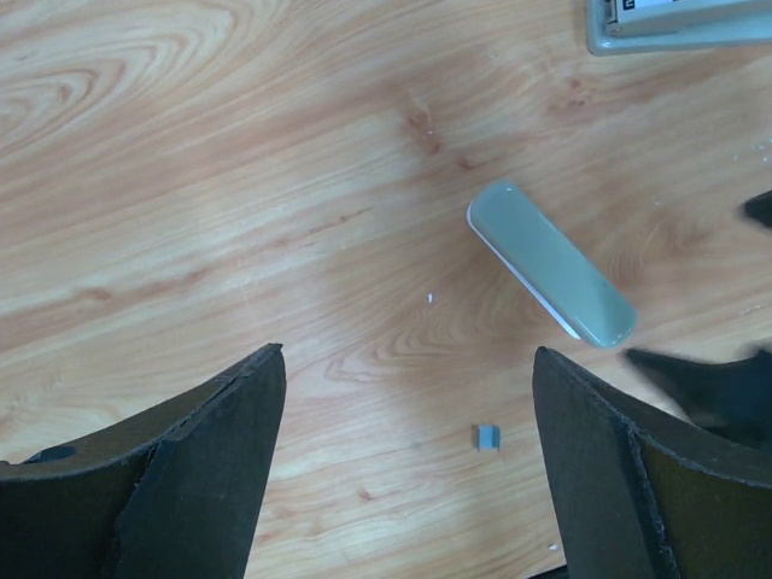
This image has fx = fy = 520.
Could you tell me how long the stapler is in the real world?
10.3 centimetres
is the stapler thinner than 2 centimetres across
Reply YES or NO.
NO
